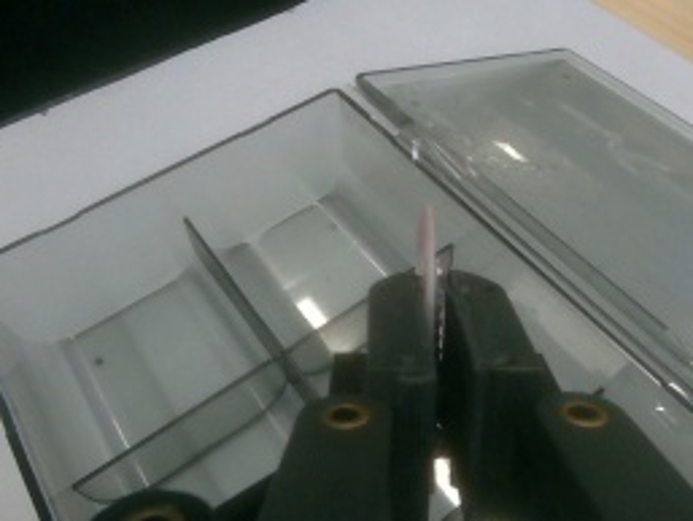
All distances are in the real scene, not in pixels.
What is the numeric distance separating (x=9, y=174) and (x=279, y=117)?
0.128 meters

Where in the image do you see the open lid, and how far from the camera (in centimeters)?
(672,211), 20.9 centimeters

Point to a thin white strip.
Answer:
(424, 244)

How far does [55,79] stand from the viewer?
10.68 inches

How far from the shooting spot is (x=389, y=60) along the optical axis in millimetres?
274

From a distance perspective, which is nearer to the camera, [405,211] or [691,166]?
[405,211]

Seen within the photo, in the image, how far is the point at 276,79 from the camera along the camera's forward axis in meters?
0.269

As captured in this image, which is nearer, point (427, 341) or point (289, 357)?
point (427, 341)

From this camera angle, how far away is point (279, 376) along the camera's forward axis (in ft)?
0.538

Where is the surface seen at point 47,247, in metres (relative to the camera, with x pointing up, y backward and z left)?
(0.004, -0.165, 0.082)

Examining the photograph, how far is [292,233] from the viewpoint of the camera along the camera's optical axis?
0.703ft

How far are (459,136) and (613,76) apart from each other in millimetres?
109

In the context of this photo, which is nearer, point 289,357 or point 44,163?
point 289,357

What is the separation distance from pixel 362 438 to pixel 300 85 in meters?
0.225

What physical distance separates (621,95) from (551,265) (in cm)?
14.0

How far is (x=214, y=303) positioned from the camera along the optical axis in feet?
0.650

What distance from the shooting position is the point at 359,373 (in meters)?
0.084

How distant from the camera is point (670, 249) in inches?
7.79

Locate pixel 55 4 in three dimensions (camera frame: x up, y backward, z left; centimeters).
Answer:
(10.7, -25.5, 12.1)
